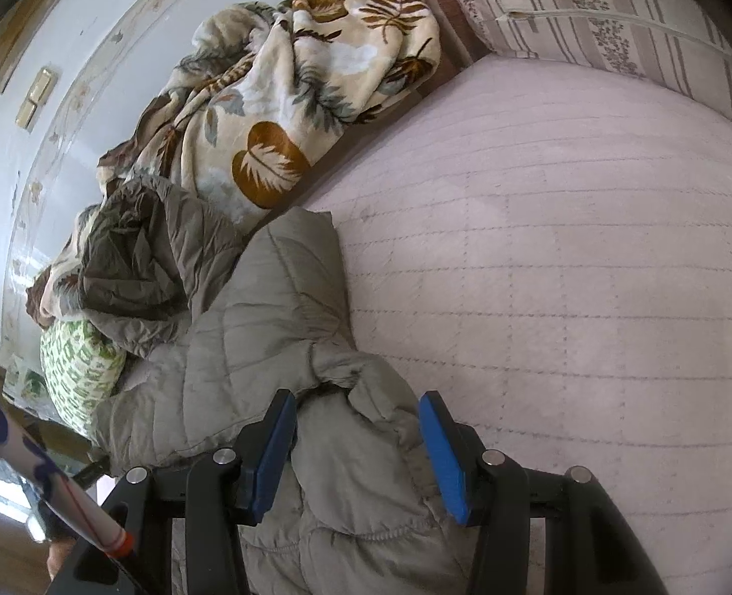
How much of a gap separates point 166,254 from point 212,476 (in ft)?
1.41

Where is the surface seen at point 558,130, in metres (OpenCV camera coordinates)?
(0.181, -0.159, 0.216)

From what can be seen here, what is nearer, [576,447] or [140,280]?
[576,447]

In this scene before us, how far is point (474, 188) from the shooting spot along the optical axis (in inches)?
9.62

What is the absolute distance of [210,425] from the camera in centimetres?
18.0

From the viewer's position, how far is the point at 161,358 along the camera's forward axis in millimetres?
386

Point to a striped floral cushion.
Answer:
[612,24]

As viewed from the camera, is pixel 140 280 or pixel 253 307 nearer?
pixel 253 307

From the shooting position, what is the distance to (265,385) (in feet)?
0.57

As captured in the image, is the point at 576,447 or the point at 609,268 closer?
the point at 576,447

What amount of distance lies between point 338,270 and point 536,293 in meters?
0.17

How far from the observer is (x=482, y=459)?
0.07 metres

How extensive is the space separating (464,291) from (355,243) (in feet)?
0.44

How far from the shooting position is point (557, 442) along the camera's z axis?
4.80 inches

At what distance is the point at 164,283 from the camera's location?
0.40 m

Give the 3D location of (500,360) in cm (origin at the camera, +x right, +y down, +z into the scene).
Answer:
(7.8, 3.5, 16.5)

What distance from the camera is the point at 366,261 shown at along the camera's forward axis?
0.28 metres

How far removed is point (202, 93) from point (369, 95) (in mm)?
297
